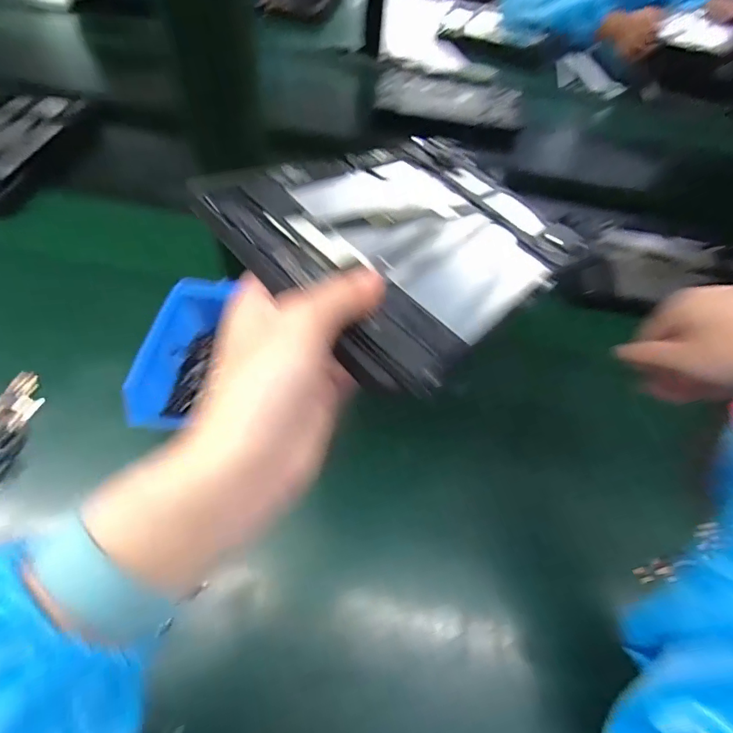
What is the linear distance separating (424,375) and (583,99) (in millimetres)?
1026

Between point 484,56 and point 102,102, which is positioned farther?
point 484,56

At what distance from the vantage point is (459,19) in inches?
35.45

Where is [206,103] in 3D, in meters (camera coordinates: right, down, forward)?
(-0.378, -0.621, 1.038)

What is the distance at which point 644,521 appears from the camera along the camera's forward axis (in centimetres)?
37.1

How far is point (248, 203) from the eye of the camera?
0.223 metres

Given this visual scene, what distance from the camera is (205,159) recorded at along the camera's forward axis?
1.073m

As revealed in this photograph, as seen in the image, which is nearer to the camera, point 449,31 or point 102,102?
point 102,102

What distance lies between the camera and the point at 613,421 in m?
0.392

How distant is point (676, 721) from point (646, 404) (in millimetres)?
219

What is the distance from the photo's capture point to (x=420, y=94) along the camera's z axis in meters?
0.751

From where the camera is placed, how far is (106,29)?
909 millimetres

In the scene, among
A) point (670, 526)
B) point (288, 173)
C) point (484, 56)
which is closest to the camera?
point (288, 173)

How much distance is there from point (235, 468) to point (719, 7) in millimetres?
1442

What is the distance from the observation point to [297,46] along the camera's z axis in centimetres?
96.4

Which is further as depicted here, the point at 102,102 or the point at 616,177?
the point at 616,177

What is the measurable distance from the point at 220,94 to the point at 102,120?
46.3 centimetres

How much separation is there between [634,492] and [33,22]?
4.599ft

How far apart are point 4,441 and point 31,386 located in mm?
51

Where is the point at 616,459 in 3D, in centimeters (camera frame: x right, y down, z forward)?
(22.3, 8.3, 39.1)

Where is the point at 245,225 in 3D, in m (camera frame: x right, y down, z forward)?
(-0.059, -0.069, 0.213)

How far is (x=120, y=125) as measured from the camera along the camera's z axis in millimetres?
703

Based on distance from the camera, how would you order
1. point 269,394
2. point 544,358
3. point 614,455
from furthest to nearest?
point 544,358
point 614,455
point 269,394
